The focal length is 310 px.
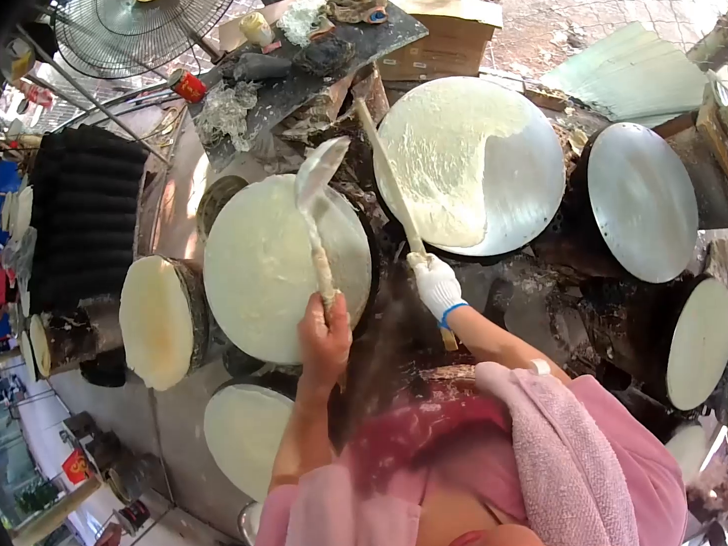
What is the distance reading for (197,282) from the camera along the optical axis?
0.773 m

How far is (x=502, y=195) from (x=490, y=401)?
40.7 centimetres

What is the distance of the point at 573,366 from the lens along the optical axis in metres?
1.171

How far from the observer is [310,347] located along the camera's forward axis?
35.2 cm

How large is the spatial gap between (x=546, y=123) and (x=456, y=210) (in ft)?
0.984

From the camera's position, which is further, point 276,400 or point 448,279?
point 276,400

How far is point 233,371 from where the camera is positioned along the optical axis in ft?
2.708

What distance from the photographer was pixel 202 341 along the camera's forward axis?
29.24 inches

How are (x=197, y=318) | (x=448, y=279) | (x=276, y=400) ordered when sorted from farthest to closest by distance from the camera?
(x=197, y=318)
(x=276, y=400)
(x=448, y=279)

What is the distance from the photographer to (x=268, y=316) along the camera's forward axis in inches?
23.53

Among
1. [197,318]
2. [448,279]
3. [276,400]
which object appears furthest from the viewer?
[197,318]

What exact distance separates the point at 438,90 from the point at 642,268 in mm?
593

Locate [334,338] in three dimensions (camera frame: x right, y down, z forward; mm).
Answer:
(-35, 77, 354)

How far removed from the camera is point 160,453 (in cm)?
177.4

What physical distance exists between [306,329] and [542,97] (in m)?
1.591

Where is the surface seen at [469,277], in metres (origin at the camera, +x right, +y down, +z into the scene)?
(0.462, 0.018, 1.299)

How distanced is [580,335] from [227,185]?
1.741 metres

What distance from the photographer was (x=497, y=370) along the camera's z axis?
310mm

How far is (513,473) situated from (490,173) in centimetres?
50.8

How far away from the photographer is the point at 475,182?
0.528 metres

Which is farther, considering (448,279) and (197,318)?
(197,318)

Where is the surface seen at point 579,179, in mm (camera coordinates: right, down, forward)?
(470, -217, 537)
